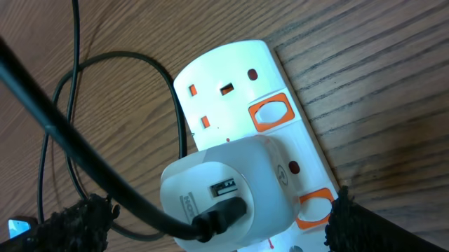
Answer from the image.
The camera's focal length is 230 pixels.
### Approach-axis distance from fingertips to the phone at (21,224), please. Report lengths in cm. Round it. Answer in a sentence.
Only counting the approach direction, the phone at (21,224) is forward of the fingertip plane by 16 cm.

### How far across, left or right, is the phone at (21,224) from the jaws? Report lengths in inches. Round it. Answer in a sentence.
The lateral shift required before the jaws line up with the phone at (21,224) is 11 in to the left.

